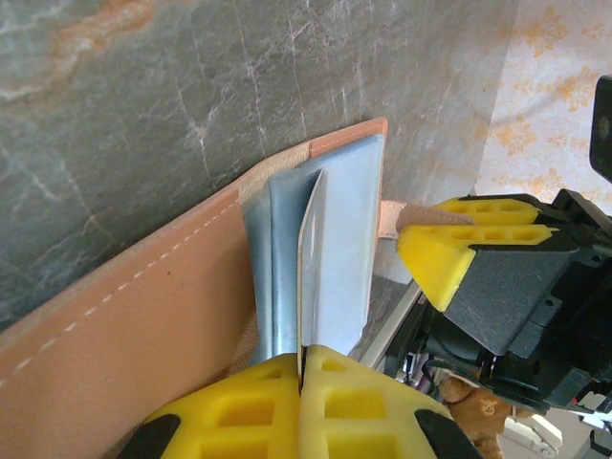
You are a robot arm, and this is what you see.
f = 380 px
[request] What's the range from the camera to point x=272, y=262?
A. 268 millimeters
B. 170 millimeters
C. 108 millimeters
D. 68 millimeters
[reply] C.
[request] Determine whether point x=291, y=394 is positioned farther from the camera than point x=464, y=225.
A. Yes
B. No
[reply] B.
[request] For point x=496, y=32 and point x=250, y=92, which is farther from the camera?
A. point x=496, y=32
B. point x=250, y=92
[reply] A.
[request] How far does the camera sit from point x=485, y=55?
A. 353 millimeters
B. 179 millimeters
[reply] A.
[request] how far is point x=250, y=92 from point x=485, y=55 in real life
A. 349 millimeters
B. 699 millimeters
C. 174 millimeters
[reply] A.
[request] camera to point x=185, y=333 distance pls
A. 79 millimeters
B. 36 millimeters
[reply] A.
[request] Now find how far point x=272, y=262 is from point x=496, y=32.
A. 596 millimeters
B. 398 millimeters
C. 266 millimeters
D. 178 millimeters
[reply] B.
